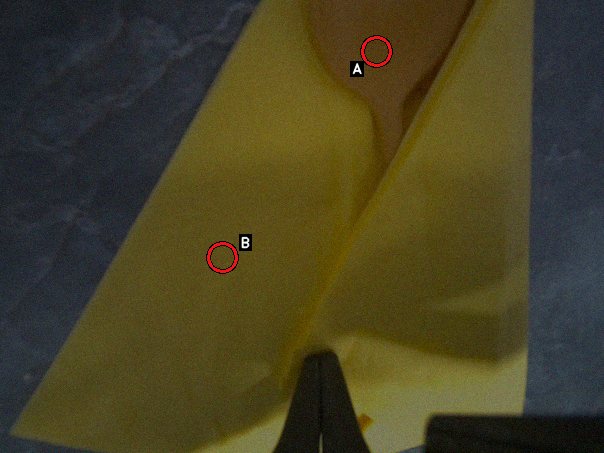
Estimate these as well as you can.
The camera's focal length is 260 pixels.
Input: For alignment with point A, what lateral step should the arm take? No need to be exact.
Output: 18 millimeters to the right
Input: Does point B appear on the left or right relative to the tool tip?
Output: Left
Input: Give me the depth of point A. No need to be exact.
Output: About 72 millimeters
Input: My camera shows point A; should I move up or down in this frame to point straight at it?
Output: Up
